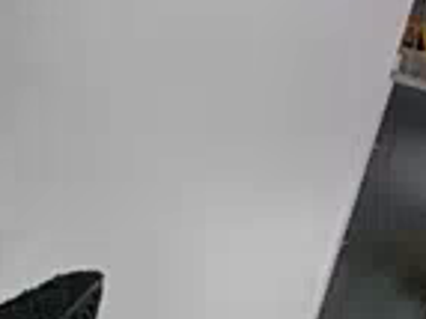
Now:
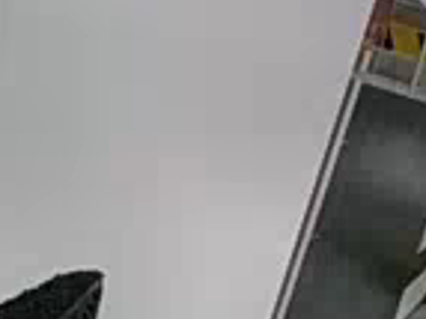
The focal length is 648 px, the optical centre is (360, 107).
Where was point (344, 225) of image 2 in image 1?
[374, 231]
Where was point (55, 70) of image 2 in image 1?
[83, 34]
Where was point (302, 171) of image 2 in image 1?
[344, 164]
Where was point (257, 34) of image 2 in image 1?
[300, 10]
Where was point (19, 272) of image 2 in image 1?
[45, 263]
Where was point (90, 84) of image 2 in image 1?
[122, 54]
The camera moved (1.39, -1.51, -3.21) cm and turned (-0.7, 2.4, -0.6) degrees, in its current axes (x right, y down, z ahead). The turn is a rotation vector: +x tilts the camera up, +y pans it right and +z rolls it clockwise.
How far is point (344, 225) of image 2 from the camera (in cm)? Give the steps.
Same point in image 1: (374, 231)
Lens distortion: small
With the camera's turn undone = (374, 231) rotated by (0.7, -2.4, 0.6) degrees = (346, 223)
Disparity in x = 346 - 344 = 2 px, too small to triangulate
Estimated depth ≈ 384.5 cm
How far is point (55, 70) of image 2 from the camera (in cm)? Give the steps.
Same point in image 1: (83, 34)
Lens distortion: small
With the camera's turn undone = (83, 34) rotated by (0.7, -2.4, 0.6) degrees = (51, 21)
Disparity in y = 21 - 70 = -49 px
Pixels from centre = 21 - 107 = -86 px
Depth = (focal length × move down - pixels from centre × move ahead) / disparity = (648 × (-1.51) - (-86) × (-3.21)) / (-49) = (-978.48 - 276.06) / (-49) = -1254.54 / (-49) = 25.6 cm
